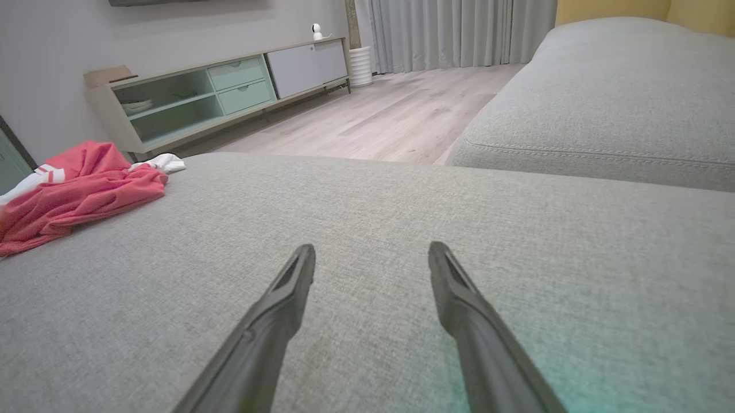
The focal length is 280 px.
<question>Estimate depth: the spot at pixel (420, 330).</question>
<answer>10.2 centimeters</answer>
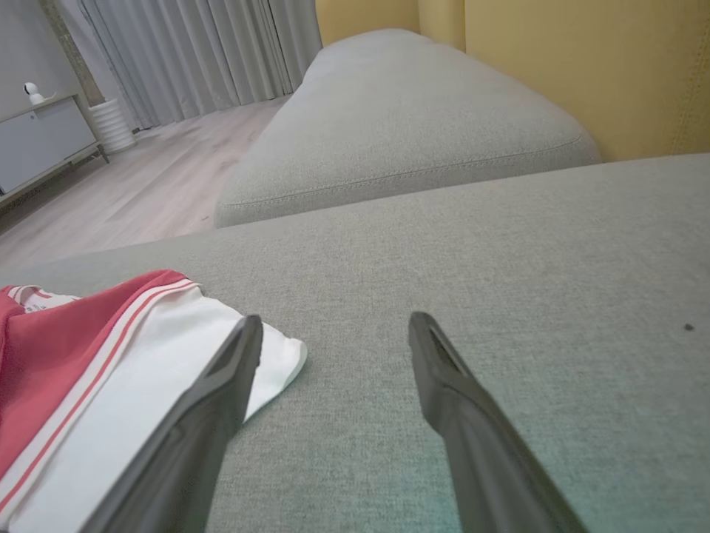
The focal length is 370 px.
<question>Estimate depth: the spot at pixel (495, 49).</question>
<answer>99.6 centimeters</answer>
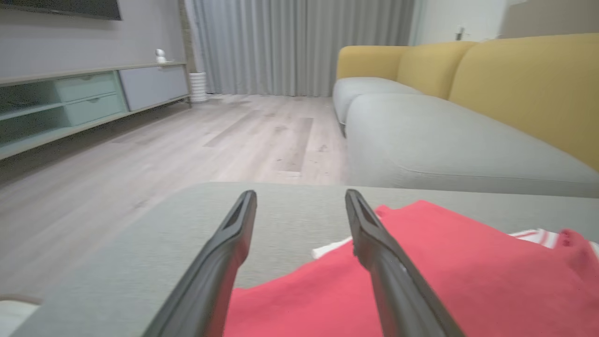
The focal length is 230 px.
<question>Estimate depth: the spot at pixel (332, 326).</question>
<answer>16.0 centimeters</answer>
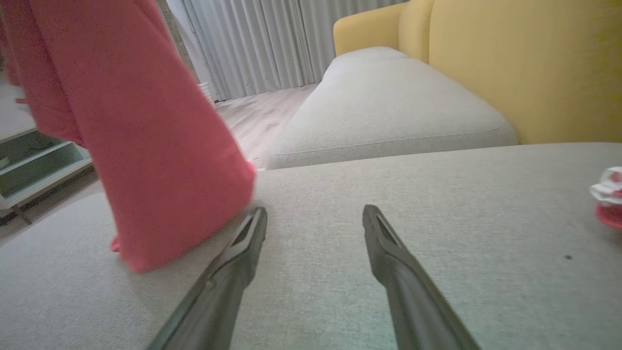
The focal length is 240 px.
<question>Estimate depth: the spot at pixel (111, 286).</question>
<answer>23.0 centimeters</answer>
